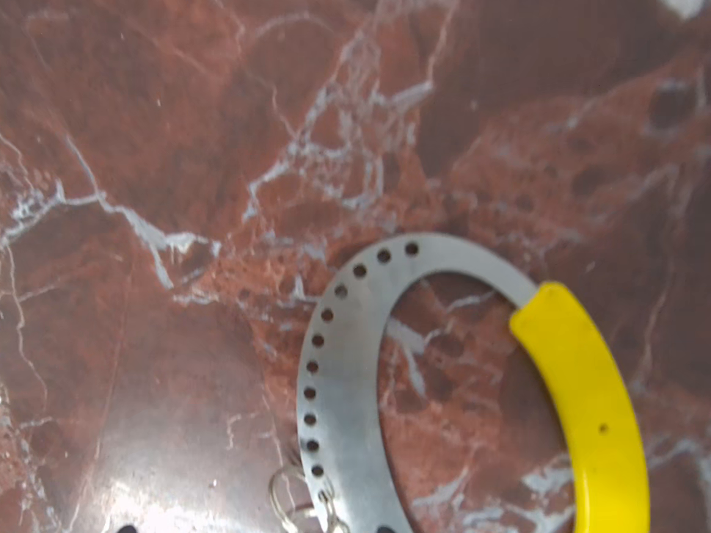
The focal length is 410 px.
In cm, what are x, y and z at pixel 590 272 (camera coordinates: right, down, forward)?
(6.4, 0.3, 14.0)

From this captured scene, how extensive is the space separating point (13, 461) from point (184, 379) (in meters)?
0.077

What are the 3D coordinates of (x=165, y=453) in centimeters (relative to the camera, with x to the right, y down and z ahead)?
(-6.6, 6.2, 12.9)

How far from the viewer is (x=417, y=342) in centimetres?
13.6

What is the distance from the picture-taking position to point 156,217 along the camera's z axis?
0.129m

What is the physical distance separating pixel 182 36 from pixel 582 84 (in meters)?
0.118

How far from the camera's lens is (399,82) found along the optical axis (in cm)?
13.6

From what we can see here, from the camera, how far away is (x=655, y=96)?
0.463ft

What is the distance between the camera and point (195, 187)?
130 millimetres

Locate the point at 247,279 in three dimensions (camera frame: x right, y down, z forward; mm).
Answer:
(-36, 4, 132)

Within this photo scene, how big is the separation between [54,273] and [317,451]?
10.9cm

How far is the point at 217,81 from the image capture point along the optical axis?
0.131 meters

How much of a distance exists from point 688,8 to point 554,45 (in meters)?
0.032

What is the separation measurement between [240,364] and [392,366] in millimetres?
49

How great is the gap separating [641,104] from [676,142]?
13 millimetres

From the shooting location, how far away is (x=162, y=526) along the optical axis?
129mm

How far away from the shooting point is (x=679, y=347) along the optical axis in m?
0.142

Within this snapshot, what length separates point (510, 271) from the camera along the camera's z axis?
135mm
